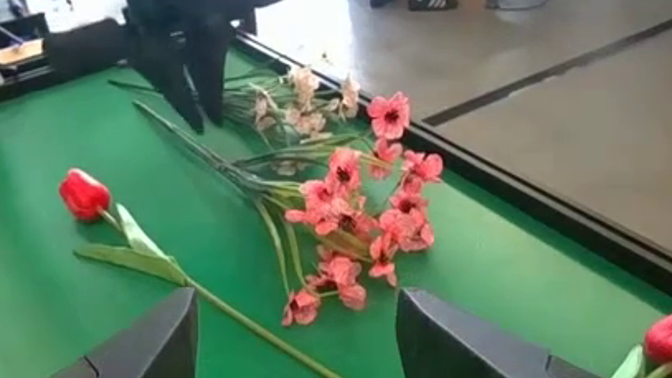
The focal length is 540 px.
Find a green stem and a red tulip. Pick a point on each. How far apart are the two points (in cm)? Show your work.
Green stem: pixel (667, 368), depth ~ 28.5 cm
Red tulip: pixel (85, 193), depth ~ 42.9 cm
Offset in the image plane ~ 37.3 cm
Depth offset = 42.9 - 28.5 = 14.4 cm
Total distance = sqrt(offset in the image plane**2 + depth offset**2) = sqrt(37.3**2 + 14.4**2) = 40.0 cm
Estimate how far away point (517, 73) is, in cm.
245.6
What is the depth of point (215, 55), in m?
0.413
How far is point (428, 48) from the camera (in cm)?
276.0
